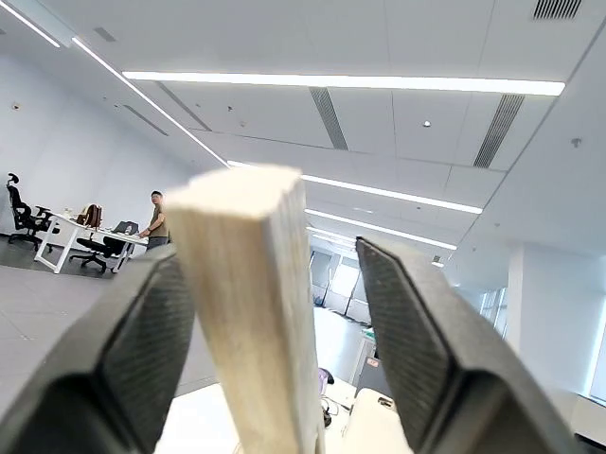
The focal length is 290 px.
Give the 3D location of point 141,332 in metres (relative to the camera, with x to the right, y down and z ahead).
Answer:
(-0.035, 0.021, 0.064)

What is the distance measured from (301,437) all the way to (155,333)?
5.7 centimetres

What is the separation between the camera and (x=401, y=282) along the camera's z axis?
0.220 ft

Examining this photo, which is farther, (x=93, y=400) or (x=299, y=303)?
(x=299, y=303)

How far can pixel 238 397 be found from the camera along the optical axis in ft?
0.278

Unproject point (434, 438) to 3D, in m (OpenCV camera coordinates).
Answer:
(0.029, 0.043, 0.061)

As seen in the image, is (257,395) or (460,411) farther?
(257,395)

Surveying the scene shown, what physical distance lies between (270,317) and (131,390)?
0.033m

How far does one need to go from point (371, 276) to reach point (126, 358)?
64mm

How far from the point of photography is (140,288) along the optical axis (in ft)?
0.218

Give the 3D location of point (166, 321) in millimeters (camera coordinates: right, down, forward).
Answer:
(-34, 21, 73)

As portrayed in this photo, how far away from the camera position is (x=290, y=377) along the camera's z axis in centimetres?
7.9

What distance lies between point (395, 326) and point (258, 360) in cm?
3.7

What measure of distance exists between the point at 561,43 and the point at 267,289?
2.329m

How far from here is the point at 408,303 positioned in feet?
0.210

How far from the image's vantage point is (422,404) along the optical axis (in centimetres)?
6.2

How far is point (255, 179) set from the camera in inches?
2.98

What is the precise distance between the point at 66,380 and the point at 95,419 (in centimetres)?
1.1

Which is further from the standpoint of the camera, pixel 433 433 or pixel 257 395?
pixel 257 395

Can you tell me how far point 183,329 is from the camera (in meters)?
0.082

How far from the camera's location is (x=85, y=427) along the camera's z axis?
2.10 inches
